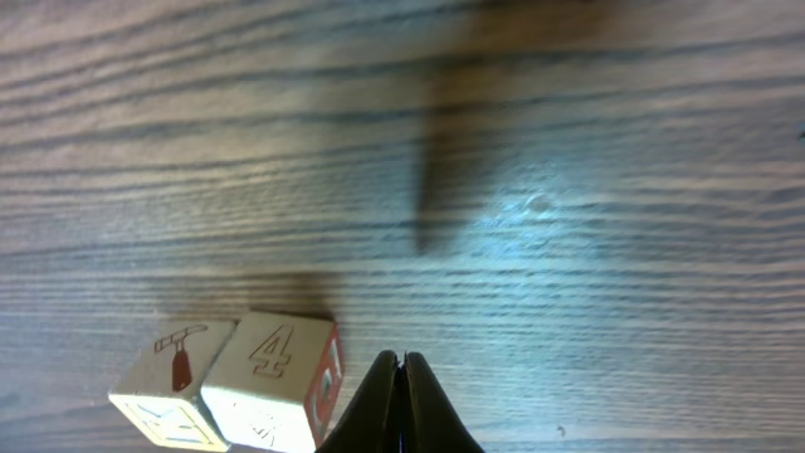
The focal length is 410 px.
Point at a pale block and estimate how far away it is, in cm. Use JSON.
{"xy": [272, 383], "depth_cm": 11.3}
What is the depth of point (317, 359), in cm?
11.8
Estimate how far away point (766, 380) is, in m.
0.110
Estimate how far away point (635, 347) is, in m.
0.113
